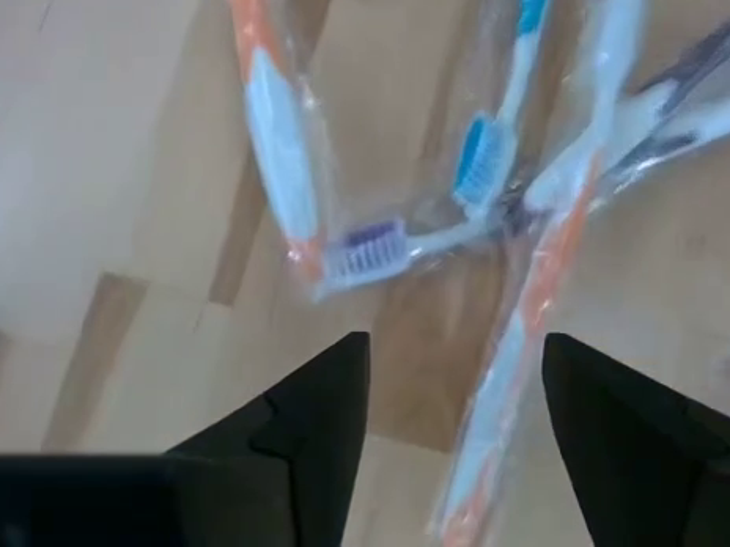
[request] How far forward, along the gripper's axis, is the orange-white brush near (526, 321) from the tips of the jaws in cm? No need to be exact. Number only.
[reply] 4
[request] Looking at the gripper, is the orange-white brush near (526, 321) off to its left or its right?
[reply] right
